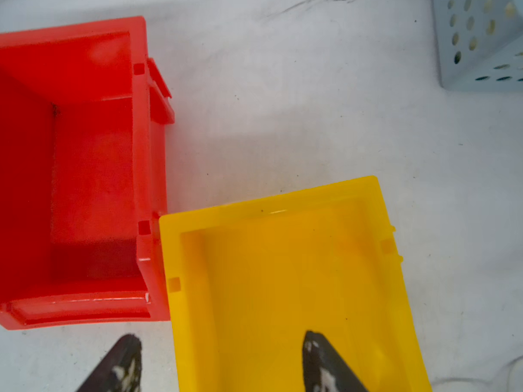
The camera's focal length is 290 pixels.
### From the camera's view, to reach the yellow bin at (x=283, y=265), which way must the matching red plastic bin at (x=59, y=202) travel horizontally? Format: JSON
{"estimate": "right"}

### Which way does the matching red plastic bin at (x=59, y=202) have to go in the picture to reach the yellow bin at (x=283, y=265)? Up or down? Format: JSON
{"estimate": "down"}

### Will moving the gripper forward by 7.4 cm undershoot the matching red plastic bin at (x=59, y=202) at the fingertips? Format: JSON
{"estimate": true}

